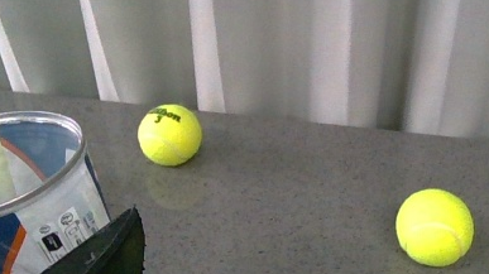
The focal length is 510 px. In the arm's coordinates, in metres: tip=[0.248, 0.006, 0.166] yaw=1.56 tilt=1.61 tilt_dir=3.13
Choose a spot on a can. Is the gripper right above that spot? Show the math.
Can: pixel (6, 188)
Going straight down, the gripper lands: below the picture
Error right in the picture ≈ -0.164 m
Error up in the picture ≈ 0.132 m
Picture right, in the arm's axes = (cos(yaw), sin(yaw)) = (cos(1.56), sin(1.56)) = (0.011, 1.000)
Picture up, in the arm's axes = (-sin(yaw), cos(yaw)) = (-1.000, 0.011)
Move = error right × picture right + error up × picture up = -0.164 × (0.011, 1.000) + 0.132 × (-1.000, 0.011) = (-0.134, -0.163) m
New position = tip + move = (0.248, 0.006) + (-0.134, -0.163) = (0.114, -0.157) m
Distance to move = √((-0.134)² + (-0.163)²) = 0.211 m
Lined up (within 0.02 m)? 0.211 ≥ 0.02, so no
